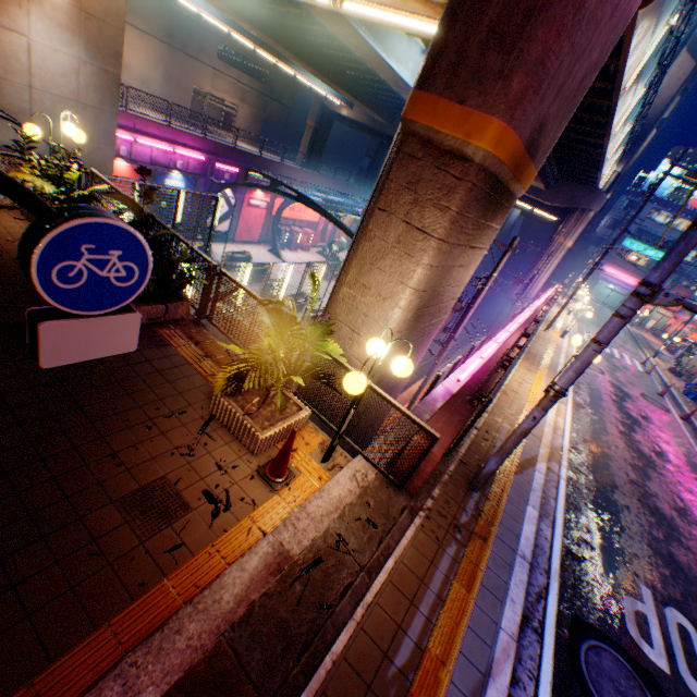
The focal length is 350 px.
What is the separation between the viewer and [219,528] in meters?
3.88

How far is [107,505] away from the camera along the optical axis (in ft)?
11.9

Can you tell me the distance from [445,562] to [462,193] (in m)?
5.10

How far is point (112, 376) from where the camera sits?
5055 mm

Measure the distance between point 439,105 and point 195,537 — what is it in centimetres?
591

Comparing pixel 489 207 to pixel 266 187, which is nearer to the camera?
pixel 489 207

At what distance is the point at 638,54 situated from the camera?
1096 centimetres

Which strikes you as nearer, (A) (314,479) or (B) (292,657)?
(B) (292,657)

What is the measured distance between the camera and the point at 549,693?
4199mm

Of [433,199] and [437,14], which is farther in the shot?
[437,14]

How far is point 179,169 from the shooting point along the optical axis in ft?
74.8

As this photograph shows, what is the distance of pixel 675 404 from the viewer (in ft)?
62.4

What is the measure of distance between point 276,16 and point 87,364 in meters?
26.2

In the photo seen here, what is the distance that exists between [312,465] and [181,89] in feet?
160

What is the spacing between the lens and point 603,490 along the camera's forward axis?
859cm

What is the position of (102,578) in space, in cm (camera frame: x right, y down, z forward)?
(-221, 207, 313)

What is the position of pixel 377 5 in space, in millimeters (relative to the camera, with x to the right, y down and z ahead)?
(506, -6004, 6109)

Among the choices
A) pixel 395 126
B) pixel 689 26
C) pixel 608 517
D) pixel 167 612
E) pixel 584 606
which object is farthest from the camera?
pixel 395 126

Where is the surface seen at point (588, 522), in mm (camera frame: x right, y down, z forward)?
(5028, 3637, 7297)

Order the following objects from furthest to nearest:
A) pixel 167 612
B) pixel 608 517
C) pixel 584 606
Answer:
pixel 608 517, pixel 584 606, pixel 167 612

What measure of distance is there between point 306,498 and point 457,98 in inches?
215

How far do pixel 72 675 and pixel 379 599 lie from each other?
114 inches

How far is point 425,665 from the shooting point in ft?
12.2
